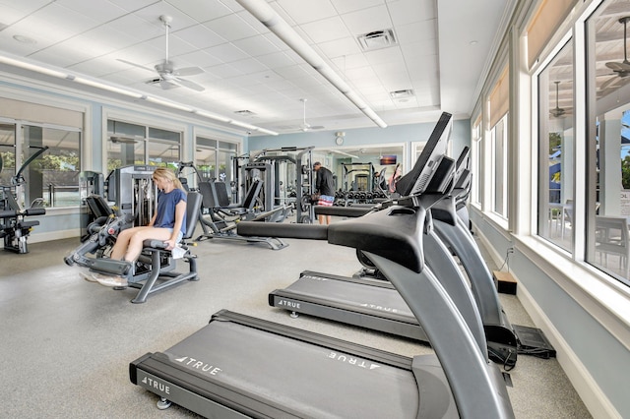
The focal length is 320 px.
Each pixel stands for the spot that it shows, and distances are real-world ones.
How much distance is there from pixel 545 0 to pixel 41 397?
4.34 metres

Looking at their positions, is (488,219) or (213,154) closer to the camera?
(488,219)

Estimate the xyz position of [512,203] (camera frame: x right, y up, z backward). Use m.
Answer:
(2.08, 0.07, -3.41)

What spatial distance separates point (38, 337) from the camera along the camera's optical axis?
2.33 m

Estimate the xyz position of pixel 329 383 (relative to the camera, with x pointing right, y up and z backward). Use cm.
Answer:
(7, -85, -158)

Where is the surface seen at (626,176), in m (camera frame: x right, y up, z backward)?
(1.67, 0.18, -1.74)

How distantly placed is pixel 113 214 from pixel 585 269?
14.2 ft

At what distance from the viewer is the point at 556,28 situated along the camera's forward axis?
2.41 m

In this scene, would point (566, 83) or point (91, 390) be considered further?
point (566, 83)

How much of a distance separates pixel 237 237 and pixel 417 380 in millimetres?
4846

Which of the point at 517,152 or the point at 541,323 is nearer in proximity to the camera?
the point at 541,323

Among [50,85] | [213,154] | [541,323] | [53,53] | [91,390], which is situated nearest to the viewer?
[91,390]

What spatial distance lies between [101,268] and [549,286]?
3.53m

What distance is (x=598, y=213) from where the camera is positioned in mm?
1964

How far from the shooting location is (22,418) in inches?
59.8

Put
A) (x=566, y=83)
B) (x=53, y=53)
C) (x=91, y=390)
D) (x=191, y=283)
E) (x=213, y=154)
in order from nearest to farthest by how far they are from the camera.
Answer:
1. (x=91, y=390)
2. (x=566, y=83)
3. (x=191, y=283)
4. (x=53, y=53)
5. (x=213, y=154)

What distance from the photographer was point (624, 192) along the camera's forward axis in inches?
69.6

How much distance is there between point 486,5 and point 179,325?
13.7ft

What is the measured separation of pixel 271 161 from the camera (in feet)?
23.7

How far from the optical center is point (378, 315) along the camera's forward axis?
2.39 meters

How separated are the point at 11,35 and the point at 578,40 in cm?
637

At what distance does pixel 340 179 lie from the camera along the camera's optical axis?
19.3 meters

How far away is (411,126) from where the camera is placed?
9875mm
